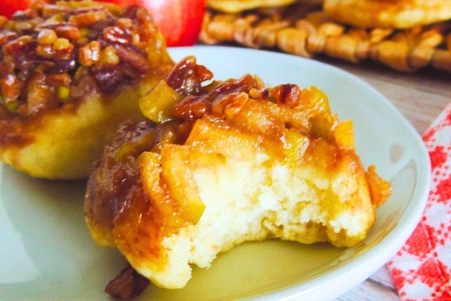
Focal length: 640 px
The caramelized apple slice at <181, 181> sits 15.4 centimeters from the camera.
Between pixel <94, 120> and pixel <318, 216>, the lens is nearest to pixel <318, 216>.
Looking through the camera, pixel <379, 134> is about 20.9 centimeters away.
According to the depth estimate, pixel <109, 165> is 17.0 centimeters from the camera.
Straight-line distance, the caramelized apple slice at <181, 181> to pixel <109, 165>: 2.6 centimeters.
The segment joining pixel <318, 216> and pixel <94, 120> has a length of 7.8 centimeters.
